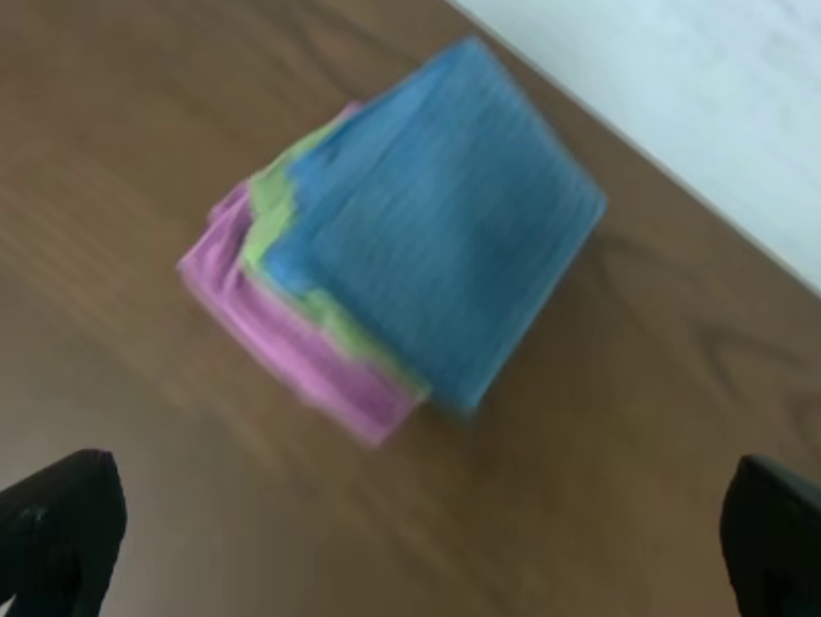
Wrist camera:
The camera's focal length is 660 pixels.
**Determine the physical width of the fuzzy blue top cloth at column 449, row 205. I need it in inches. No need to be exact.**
Approx. 5 in.

